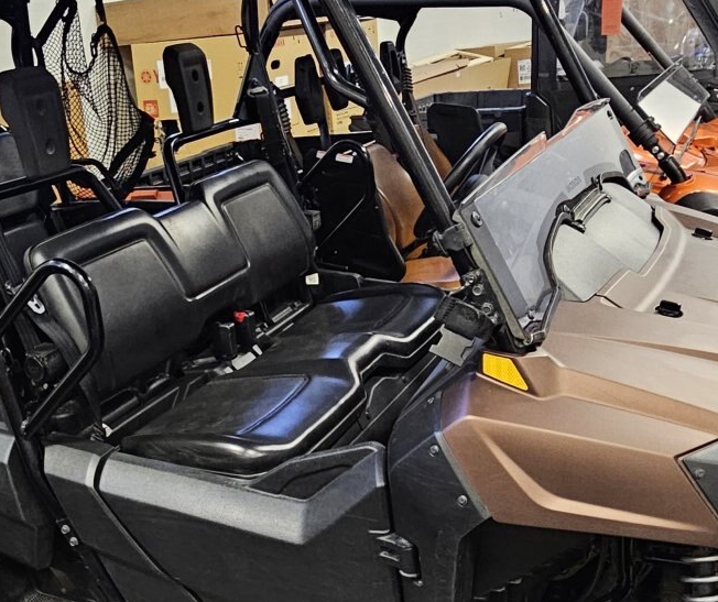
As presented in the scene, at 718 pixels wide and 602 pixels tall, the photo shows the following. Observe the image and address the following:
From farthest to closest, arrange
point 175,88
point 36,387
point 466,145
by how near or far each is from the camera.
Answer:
point 466,145, point 175,88, point 36,387

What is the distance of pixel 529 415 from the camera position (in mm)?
1543

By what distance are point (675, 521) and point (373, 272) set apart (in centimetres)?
213

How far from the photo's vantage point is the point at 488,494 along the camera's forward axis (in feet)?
5.10

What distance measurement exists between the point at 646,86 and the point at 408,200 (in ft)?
5.00

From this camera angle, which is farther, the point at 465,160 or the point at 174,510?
the point at 465,160

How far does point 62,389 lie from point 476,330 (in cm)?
88

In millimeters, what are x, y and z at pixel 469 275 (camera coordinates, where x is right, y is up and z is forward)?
(186, 40, 1635)

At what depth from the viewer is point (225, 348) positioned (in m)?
2.52

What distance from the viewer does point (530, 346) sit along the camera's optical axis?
1.62 metres

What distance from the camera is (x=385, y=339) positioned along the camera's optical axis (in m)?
2.42

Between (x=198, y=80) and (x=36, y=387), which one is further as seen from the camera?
(x=198, y=80)

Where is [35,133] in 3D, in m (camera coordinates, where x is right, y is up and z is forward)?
(-0.91, 0.47, 2.65)

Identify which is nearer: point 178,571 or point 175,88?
point 178,571

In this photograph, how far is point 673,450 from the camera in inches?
57.7

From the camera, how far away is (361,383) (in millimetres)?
2248

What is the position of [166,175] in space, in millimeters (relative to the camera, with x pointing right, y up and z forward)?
(-639, 410, 3132)

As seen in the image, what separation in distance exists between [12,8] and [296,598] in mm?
2256

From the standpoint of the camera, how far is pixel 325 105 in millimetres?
3765

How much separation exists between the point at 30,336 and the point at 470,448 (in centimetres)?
100

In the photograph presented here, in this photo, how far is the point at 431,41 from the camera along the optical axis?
11063 millimetres

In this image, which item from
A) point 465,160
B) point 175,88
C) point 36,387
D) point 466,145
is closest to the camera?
point 36,387

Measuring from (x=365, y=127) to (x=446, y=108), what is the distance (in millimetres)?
492
